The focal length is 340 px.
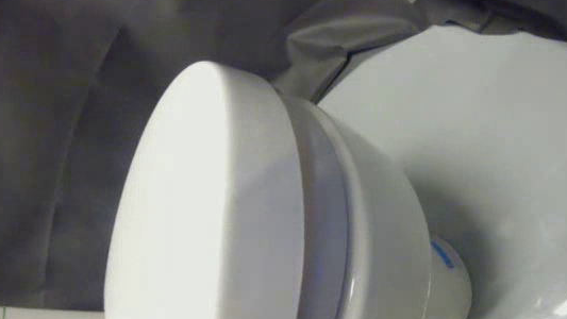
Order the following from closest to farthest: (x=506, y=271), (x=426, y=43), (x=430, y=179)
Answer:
(x=506, y=271) → (x=430, y=179) → (x=426, y=43)

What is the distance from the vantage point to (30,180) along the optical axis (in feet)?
2.513

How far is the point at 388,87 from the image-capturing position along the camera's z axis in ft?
2.546

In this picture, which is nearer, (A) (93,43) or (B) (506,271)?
(B) (506,271)

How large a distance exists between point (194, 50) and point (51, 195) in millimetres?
606

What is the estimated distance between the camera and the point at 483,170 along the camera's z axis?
1.664 ft

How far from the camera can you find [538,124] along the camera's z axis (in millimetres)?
453

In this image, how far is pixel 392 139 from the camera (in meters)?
0.697

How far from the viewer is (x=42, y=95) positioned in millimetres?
725

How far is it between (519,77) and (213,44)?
0.763 meters

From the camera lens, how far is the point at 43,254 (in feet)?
2.728

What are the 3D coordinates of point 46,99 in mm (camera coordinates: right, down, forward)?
(-615, -240, 736)

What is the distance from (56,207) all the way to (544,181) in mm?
1136

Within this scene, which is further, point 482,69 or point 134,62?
point 134,62

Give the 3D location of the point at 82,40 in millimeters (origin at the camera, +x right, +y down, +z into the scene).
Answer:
(-517, -409, 738)

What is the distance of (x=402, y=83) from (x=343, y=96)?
7.42 inches

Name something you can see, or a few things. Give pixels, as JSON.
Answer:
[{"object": "white glazed toilet bowl", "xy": [387, 258]}, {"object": "white smooth rounded toilet lid", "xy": [203, 270]}]

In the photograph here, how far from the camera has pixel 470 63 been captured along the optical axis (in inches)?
24.23
